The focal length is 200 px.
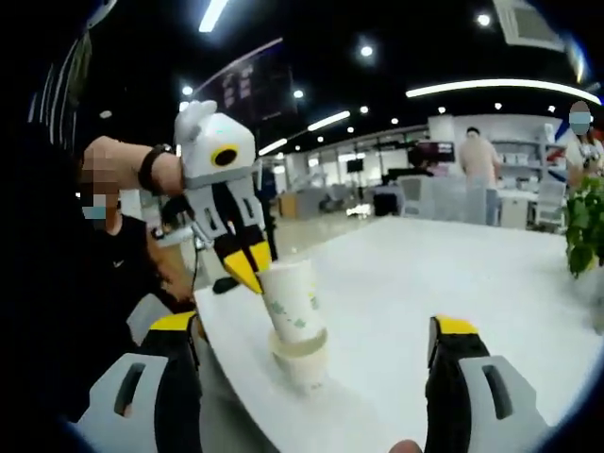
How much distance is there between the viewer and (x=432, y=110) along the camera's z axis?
369.1 centimetres

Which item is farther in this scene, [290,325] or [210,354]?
[210,354]

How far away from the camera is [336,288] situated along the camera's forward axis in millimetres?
529

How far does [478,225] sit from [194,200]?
121.1 cm

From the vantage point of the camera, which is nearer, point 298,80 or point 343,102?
point 298,80

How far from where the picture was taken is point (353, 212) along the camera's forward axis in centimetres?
521.4

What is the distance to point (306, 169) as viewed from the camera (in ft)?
19.27

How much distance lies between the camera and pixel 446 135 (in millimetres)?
3722

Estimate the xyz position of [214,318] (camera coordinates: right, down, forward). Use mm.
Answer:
(-247, 225, 432)

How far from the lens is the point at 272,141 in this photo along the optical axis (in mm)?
5416

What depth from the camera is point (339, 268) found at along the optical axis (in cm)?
64.9

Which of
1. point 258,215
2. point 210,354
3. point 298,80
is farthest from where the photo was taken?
point 298,80

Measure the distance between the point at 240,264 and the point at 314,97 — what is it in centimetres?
429.8

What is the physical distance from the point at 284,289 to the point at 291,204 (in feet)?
17.48

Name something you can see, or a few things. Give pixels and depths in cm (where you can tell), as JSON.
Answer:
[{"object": "plant", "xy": [585, 222]}, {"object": "white table", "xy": [425, 274], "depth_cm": 50.7}]

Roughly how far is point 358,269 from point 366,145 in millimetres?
5589

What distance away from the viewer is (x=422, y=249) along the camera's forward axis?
680 mm

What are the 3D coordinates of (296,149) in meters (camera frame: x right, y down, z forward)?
(-0.456, -2.427, 5.711)
